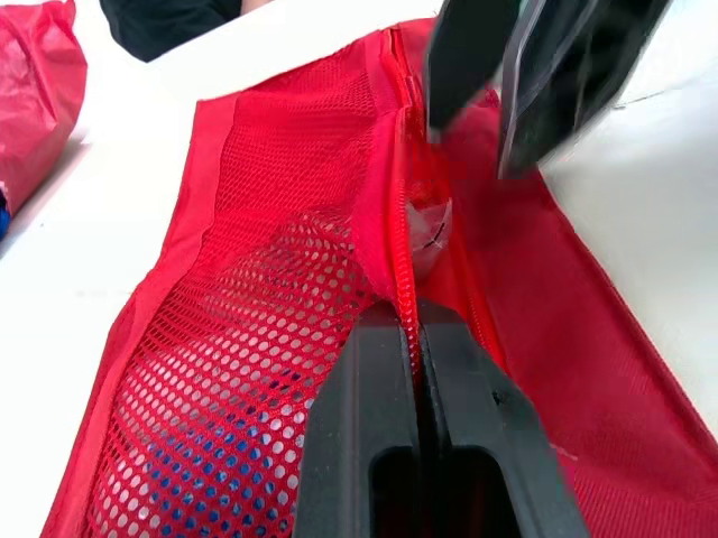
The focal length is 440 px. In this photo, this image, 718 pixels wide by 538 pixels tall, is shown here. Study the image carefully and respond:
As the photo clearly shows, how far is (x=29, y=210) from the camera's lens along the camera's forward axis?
355mm

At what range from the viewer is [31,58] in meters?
0.372

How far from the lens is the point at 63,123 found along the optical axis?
1.267 ft

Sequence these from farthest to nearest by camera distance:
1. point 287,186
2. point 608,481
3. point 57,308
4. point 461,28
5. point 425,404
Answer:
point 57,308 → point 287,186 → point 461,28 → point 608,481 → point 425,404

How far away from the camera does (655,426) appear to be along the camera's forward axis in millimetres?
94

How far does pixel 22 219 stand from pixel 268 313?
33.1 centimetres

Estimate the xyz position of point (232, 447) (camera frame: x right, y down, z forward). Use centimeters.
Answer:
(-2.9, 4.0, 10.0)

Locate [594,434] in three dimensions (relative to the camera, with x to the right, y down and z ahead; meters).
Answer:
(0.053, 0.037, 0.098)

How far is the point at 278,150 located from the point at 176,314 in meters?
0.094

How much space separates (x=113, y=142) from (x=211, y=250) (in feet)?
0.939

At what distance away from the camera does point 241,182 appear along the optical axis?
203 mm

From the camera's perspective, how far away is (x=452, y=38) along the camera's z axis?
137 millimetres

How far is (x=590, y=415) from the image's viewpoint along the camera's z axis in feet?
0.332

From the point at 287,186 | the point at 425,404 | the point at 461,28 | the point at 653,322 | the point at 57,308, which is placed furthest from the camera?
the point at 57,308

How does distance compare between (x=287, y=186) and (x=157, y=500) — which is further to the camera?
(x=287, y=186)

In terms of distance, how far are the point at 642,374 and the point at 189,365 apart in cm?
11.8

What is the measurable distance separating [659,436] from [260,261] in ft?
0.388

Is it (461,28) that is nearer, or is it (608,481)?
(608,481)

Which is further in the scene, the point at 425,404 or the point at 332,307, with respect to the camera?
the point at 332,307

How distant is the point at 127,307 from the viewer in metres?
0.175

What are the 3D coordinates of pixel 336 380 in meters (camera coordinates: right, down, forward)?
(-0.003, 0.016, 0.066)

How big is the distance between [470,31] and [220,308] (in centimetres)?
11.8

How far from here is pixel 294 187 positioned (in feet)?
0.588
